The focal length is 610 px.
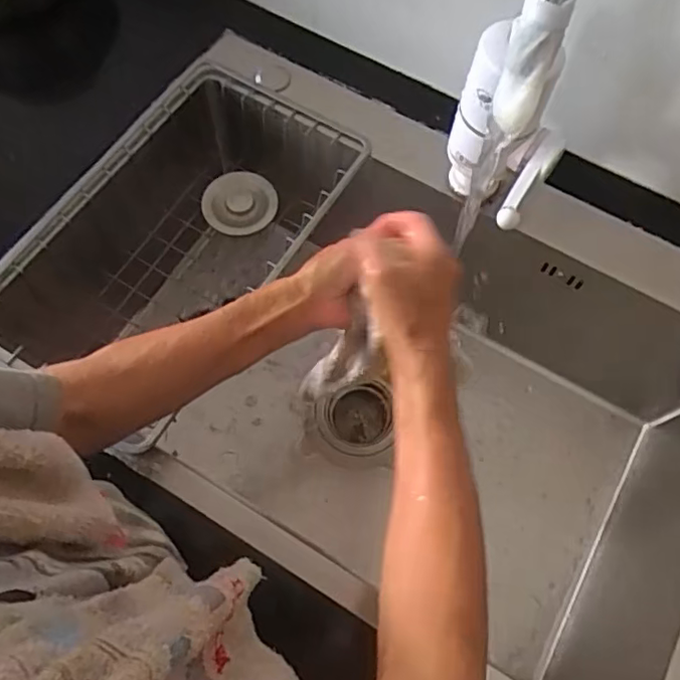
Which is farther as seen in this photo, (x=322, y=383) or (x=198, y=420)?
(x=198, y=420)

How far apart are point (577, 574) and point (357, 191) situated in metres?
0.498

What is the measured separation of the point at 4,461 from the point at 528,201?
506mm

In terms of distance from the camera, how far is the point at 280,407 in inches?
29.16

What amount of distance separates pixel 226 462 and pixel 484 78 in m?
0.488

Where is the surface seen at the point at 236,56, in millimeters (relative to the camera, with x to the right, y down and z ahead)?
(-118, -324, 700)

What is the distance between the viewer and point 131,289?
66.6 centimetres

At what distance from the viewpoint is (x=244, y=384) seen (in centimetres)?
75.0

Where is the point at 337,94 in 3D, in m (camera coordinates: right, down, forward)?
(-0.003, -0.275, 0.684)

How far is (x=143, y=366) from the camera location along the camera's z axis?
0.452 m

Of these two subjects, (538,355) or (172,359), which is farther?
(538,355)

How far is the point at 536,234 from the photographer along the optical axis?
597 mm

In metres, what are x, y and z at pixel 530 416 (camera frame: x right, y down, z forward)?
(0.230, 0.093, 0.738)

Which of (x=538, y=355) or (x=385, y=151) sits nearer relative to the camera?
(x=385, y=151)

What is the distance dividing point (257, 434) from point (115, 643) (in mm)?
518

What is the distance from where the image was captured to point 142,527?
39.3 cm

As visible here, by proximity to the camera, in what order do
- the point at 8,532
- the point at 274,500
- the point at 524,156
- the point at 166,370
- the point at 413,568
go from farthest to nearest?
the point at 274,500 → the point at 524,156 → the point at 166,370 → the point at 413,568 → the point at 8,532

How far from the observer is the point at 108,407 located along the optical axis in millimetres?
442

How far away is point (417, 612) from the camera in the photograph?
31.7cm

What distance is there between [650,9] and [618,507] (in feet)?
1.636

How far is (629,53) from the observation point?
0.535 meters

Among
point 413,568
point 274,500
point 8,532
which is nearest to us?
point 8,532

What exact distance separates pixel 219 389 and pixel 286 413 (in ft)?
0.286
